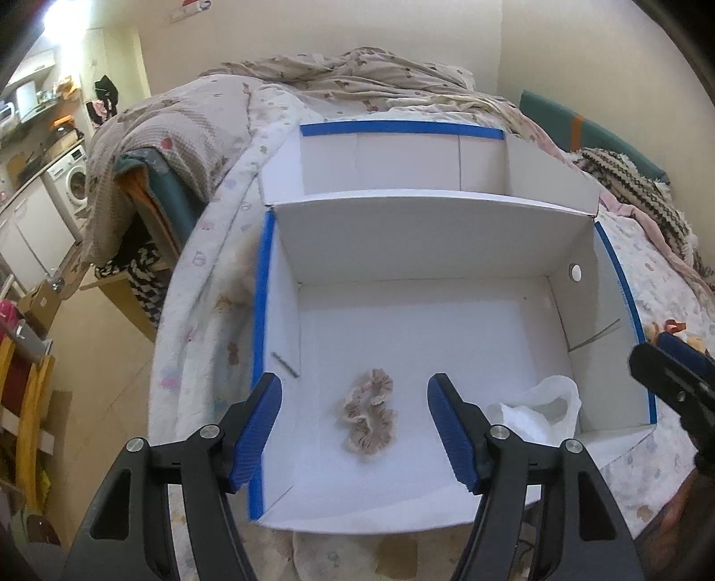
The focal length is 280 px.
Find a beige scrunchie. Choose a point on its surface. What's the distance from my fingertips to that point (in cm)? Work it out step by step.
Where the fingertips would meet: at (353, 376), depth: about 13.1 cm
Beige scrunchie: at (369, 418), depth: about 23.4 cm
Forward = object depth - fingertip depth = 23.4 - 13.1 = 10.3 cm
Right of the fingertips: about 1.4 cm
Down from the fingertips: about 6.8 cm
Straight-line distance = sqrt(forward^2 + right^2 + down^2) = sqrt(10.3^2 + 1.4^2 + 6.8^2) = 12.4 cm
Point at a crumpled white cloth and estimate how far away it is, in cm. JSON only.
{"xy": [536, 414], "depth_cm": 21.3}
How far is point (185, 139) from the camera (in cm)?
35.4
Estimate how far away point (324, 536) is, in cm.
18.1
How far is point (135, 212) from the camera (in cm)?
43.8
